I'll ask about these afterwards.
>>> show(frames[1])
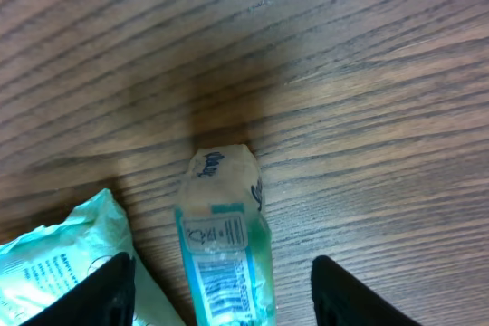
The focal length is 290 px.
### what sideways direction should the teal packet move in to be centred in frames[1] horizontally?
right

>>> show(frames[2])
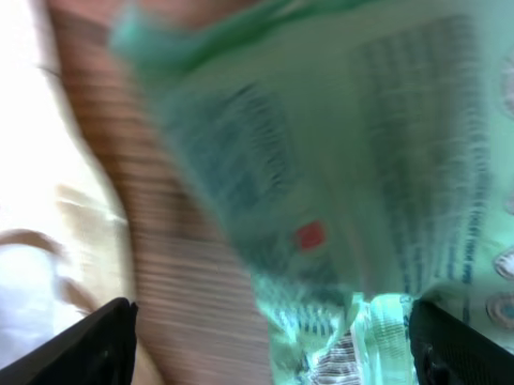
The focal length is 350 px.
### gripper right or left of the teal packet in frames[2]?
left

